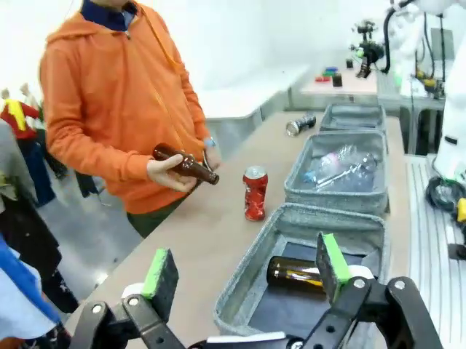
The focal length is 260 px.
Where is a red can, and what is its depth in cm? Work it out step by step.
Position in the image: (255, 193)
Edge pixels: (255, 166), (255, 221)
Apparent size = 221 − 166 = 55 px
Real size ≈ 13.0 cm
Depth = focal length × real size ÷ apparent size = 260 × 13.0 ÷ 55 = 61.5 cm
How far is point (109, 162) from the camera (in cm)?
58.0
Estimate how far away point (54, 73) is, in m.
0.52
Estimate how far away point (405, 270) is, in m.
0.40
